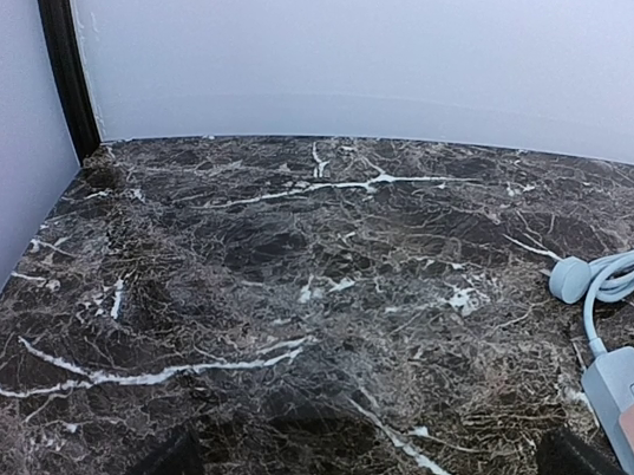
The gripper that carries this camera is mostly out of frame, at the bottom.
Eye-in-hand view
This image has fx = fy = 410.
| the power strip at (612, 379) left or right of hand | right |
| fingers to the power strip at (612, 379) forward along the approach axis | 10.5 centimetres |
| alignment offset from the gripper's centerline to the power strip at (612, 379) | 15.8 centimetres right, 8.4 centimetres down |
